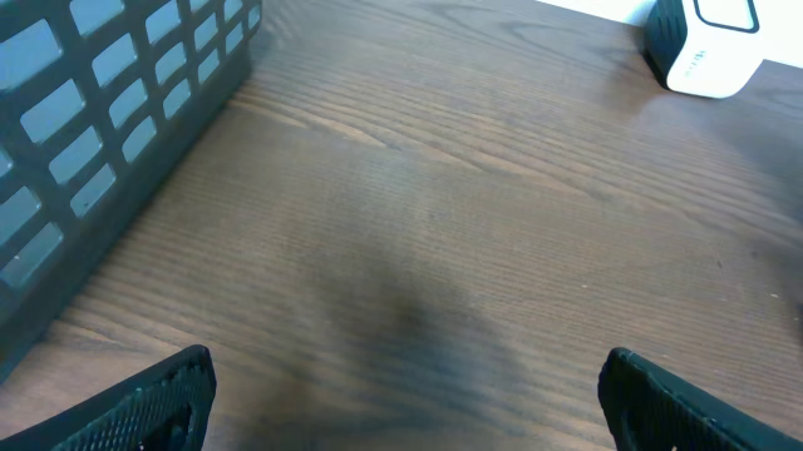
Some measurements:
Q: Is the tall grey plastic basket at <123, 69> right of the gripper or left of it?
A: Left.
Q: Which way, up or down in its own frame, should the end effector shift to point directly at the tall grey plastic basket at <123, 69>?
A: Up.
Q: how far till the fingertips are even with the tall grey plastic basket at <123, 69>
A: About 11.2 cm.
